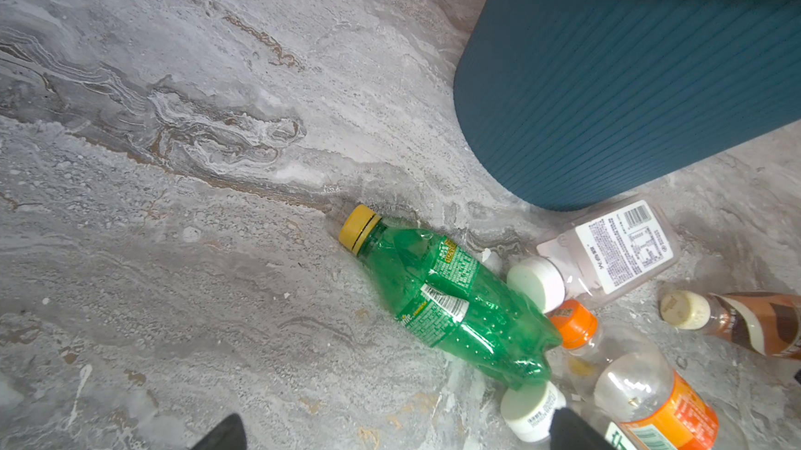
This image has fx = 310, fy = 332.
(1) I need to line up with the green bottle. How far sideways? Write numbers in words.
Solution: right three centimetres
(2) how much further forward from the jaw tips to the green bottle
Write numbers in words.
Solution: nine centimetres
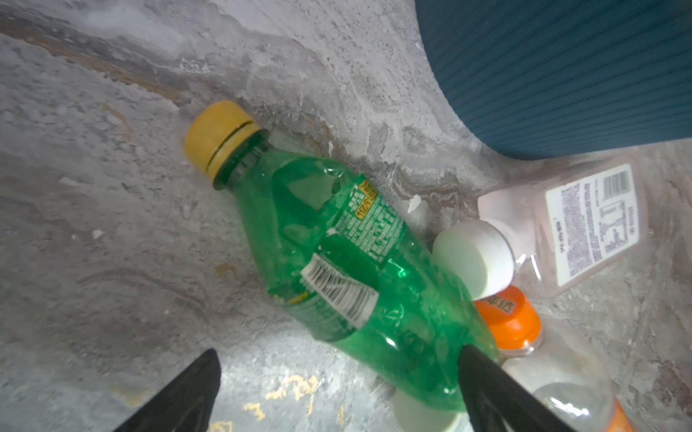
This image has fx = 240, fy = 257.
(3) how much further forward from the jaw tips to the green bottle
Write numbers in words.
Solution: two centimetres
